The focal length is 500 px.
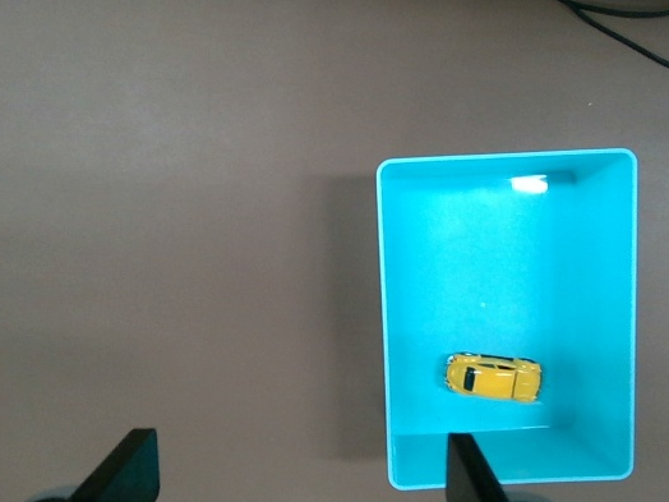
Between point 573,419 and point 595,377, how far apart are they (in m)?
0.075

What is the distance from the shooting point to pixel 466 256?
1.804 ft

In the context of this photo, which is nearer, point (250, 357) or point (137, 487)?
point (137, 487)

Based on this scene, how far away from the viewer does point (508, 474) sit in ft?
1.511

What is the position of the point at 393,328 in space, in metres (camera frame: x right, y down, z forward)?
(0.067, 0.088, 0.557)

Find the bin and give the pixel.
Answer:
(393, 340)

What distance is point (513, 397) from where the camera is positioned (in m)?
0.535

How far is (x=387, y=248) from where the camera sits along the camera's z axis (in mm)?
551

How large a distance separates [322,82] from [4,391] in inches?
20.20

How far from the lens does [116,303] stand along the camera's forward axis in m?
0.564

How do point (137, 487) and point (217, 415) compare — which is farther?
point (217, 415)

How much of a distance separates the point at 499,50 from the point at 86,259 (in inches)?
20.27

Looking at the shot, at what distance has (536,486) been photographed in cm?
56.7

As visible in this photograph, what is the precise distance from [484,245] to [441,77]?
0.190m

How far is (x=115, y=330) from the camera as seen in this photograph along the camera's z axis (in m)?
0.567

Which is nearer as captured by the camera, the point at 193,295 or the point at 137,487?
the point at 137,487

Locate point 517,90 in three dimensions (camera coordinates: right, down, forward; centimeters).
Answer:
(19.9, -17.5, 53.8)

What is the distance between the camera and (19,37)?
546 mm
